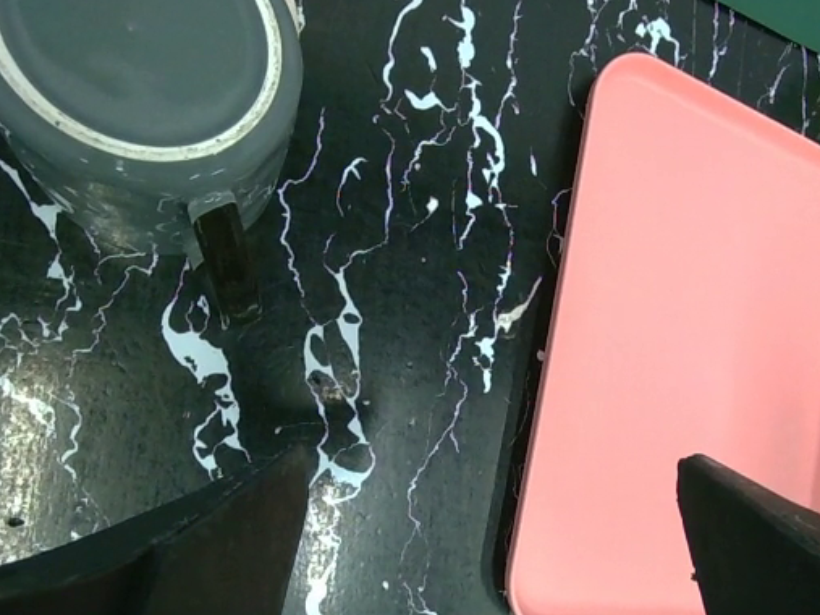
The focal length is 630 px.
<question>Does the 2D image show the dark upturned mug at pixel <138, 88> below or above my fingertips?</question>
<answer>In the 2D image, the dark upturned mug at pixel <138, 88> is above the fingertips.</answer>
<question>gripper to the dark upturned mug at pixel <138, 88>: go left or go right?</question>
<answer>Looks like left.</answer>
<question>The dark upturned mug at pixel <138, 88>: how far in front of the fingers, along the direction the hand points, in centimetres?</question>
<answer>Around 8.1 cm forward.</answer>
